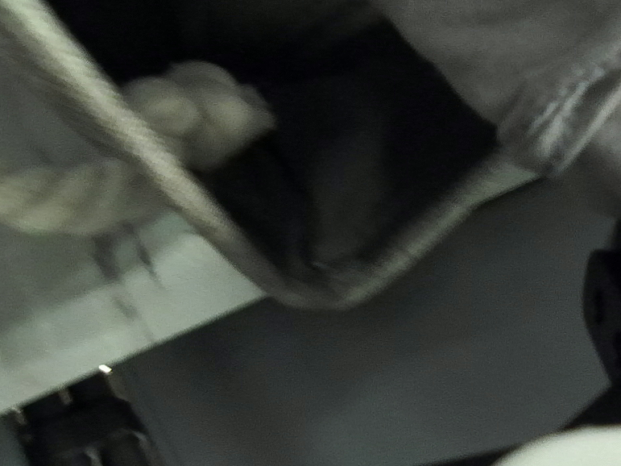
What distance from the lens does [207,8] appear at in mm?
302

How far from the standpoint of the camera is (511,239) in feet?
1.553

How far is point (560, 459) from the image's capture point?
7.7 cm

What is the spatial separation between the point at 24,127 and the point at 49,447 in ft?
0.512

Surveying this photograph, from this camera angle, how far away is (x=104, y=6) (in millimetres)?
282

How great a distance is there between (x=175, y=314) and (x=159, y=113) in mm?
195

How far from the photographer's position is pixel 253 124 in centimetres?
23.0

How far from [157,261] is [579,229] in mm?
248

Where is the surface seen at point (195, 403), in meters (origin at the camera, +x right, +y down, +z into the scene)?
(-0.054, 0.081, 0.407)

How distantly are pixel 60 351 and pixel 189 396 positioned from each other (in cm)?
6.8

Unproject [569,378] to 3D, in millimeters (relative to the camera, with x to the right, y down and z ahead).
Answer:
(129, 72, 417)

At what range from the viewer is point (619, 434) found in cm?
8.1

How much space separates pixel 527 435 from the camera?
395mm

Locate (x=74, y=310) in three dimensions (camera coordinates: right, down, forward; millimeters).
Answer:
(-99, 33, 362)

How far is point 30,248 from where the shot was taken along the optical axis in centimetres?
33.0

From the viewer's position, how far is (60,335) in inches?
14.43
